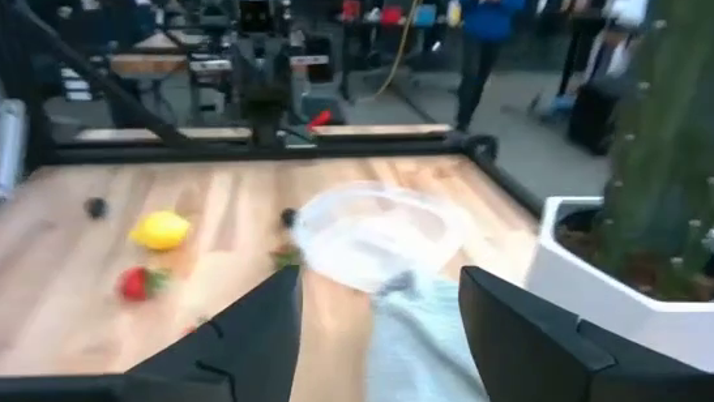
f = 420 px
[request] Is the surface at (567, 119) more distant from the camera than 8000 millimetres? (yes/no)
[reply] no
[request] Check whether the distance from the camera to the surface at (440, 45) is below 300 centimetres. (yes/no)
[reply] no
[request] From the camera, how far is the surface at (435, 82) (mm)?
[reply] 5000 millimetres
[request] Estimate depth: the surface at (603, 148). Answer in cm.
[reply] 330.3 centimetres
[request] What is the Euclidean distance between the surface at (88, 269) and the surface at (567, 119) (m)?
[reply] 4.365 metres
